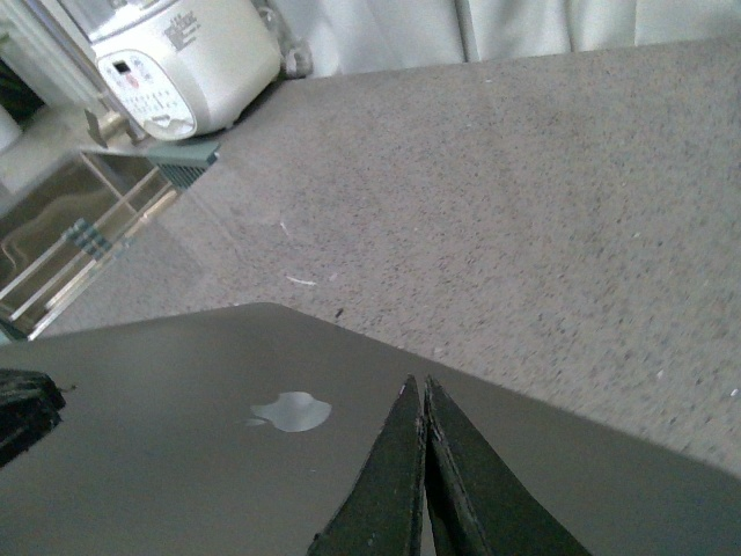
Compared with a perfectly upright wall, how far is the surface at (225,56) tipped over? 1 degree.
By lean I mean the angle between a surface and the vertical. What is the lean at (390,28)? 5 degrees.
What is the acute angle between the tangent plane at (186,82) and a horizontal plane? 88 degrees.
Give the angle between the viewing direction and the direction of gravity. 50 degrees.
